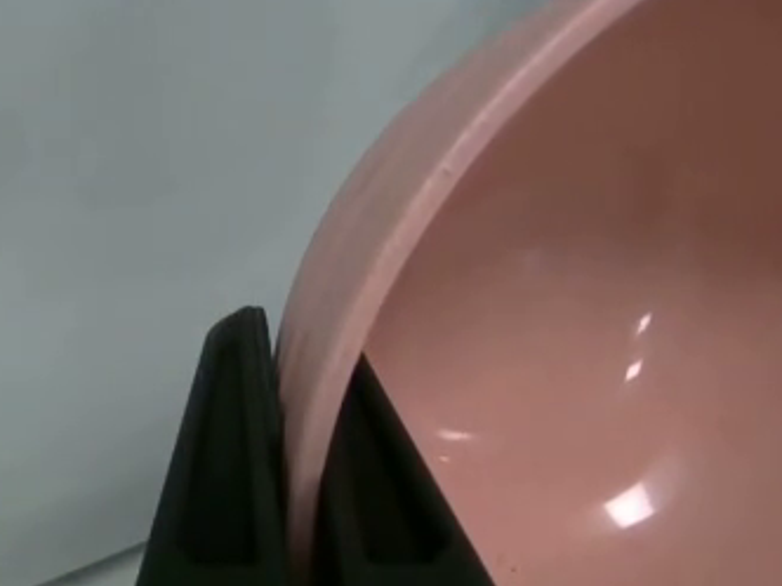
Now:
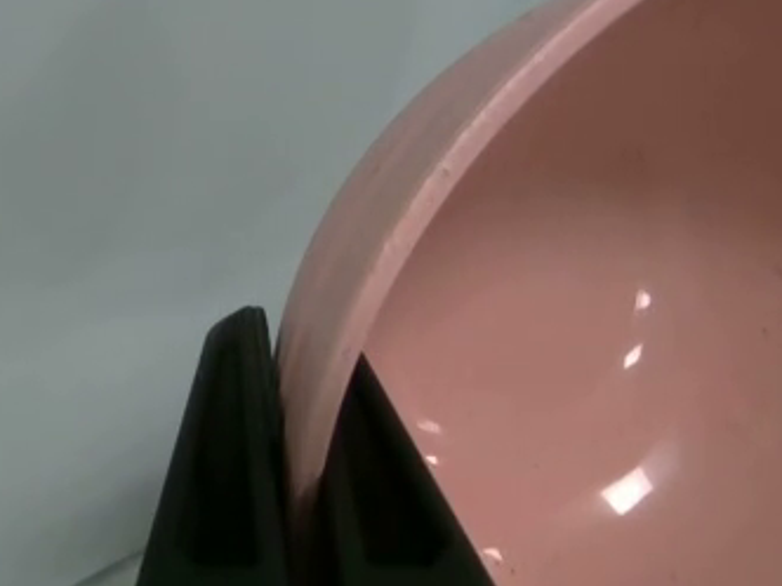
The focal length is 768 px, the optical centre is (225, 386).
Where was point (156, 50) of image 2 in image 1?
[122, 97]
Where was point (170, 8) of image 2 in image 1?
[132, 69]
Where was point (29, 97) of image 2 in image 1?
[30, 122]
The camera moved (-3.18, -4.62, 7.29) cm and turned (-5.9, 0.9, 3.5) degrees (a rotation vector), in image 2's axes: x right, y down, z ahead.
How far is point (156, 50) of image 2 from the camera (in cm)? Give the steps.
In image 1: (122, 97)
Lens distortion: small
Without the rotation = (122, 97) rotated by (5.9, -0.9, -3.5) degrees = (84, 10)
Parallax in x = 84 − 156 = -72 px
Pixels from centre = 84 − 225 = -141 px
Depth = (focal length × move right − pixels from centre × move ahead) / parallax = (768 × (-3.18) − (-141) × 7.29) / (-72) = (-2442.24 − (-1027.89)) / (-72) = -1414.35 / (-72) = 19.6 cm
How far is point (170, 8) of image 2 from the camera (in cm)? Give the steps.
In image 1: (132, 69)
Lens distortion: small
Without the rotation = (132, 69) rotated by (5.9, -0.9, -3.5) degrees = (92, -22)
Parallax in x = 92 − 170 = -78 px
Pixels from centre = 92 − 225 = -133 px
Depth = (focal length × move right − pixels from centre × move ahead) / parallax = (768 × (-3.18) − (-133) × 7.29) / (-78) = (-2442.24 − (-969.57)) / (-78) = -1472.67 / (-78) = 18.9 cm
